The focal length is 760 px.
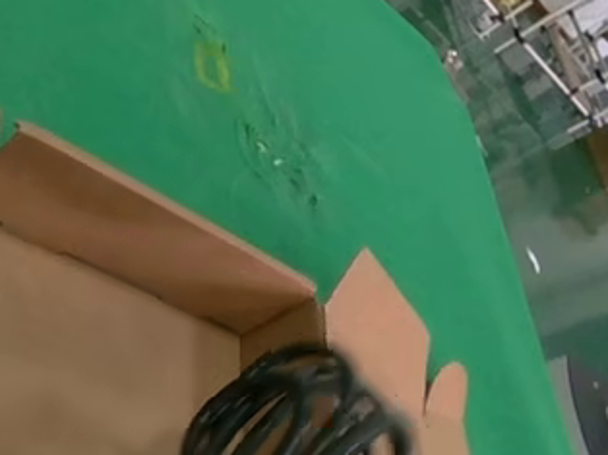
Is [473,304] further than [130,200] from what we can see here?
Yes

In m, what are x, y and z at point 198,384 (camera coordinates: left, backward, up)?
(0.051, -0.360, -0.075)

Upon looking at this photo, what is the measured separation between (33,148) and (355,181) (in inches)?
13.74

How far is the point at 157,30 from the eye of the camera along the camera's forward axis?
474 millimetres

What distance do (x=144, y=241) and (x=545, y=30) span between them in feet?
16.828

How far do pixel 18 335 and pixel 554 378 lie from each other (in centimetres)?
218.1

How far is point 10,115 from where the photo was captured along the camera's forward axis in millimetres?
342

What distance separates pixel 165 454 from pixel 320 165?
0.940 feet

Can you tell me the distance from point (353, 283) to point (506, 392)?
276 mm

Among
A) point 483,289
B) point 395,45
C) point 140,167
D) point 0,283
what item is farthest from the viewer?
point 395,45

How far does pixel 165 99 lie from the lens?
0.446 m

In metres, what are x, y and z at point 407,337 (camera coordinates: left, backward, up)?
(-0.062, -0.479, -0.068)

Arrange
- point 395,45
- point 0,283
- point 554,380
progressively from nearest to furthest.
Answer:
point 0,283 → point 395,45 → point 554,380

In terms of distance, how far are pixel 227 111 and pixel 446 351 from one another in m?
0.245

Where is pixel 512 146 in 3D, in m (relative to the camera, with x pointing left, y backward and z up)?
(-1.065, -4.072, 0.422)

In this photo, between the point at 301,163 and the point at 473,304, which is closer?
the point at 301,163

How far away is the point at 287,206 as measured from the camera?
1.642ft

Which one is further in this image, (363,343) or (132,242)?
(363,343)

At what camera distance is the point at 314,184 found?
541 mm

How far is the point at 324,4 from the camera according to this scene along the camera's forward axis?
0.707m

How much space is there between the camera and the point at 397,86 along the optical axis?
2.480 ft

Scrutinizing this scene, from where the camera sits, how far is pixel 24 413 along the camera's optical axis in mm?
278

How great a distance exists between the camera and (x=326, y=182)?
55.5 cm
